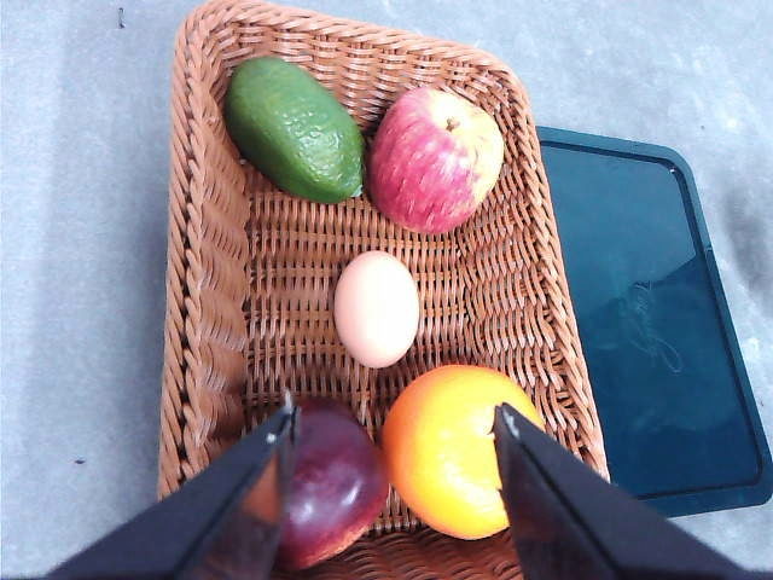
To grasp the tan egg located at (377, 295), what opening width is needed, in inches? Around 1.7 in, I'd say.
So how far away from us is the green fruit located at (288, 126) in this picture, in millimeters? 268 mm.
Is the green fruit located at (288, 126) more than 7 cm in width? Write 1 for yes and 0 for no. 0
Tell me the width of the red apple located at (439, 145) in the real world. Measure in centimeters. Around 6.7 cm across.
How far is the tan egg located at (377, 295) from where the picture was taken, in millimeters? It's 269 mm away.
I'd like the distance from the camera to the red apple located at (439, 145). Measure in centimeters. Looks like 27.2 cm.
